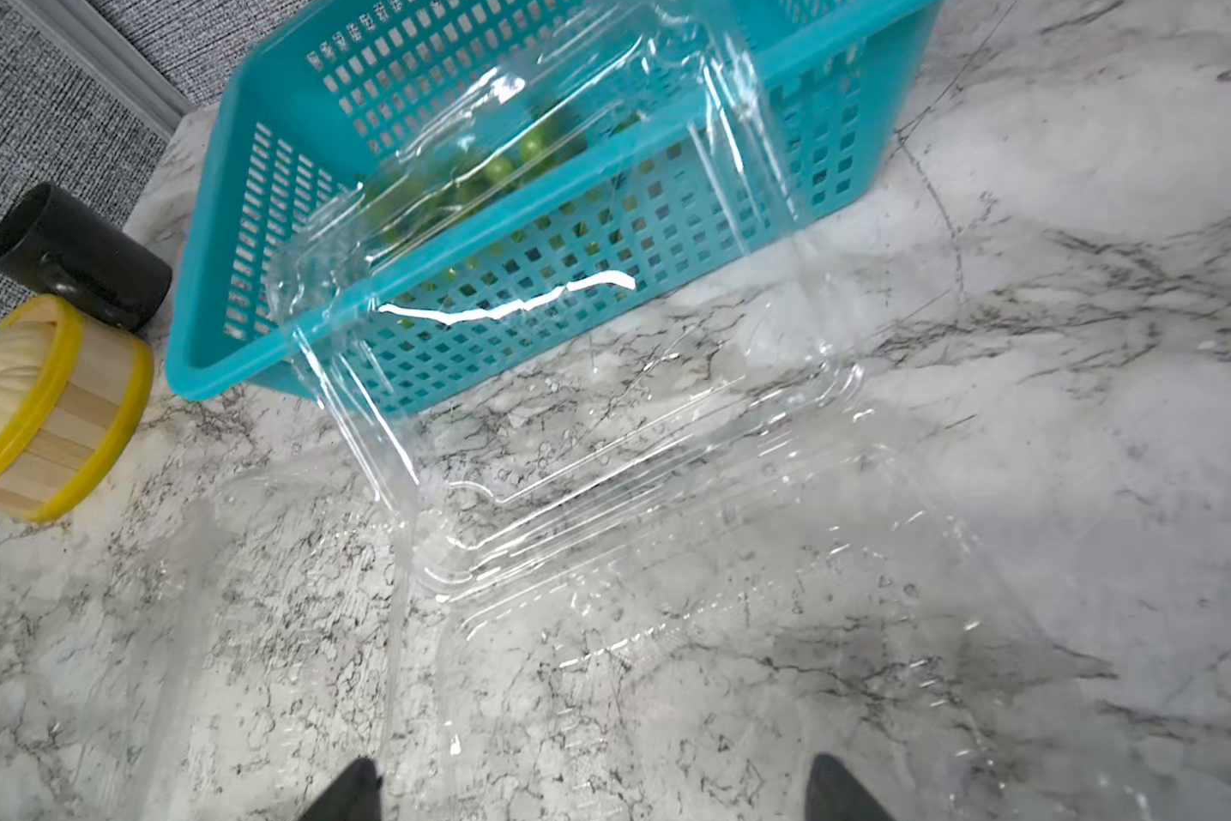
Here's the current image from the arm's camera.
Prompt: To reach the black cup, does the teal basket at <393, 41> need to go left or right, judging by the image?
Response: left

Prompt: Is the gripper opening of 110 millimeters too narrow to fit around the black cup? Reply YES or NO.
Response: NO

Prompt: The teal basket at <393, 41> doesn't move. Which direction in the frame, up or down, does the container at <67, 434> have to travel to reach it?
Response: up

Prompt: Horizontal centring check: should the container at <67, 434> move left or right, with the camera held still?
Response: right

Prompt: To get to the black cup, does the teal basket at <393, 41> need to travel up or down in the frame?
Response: down

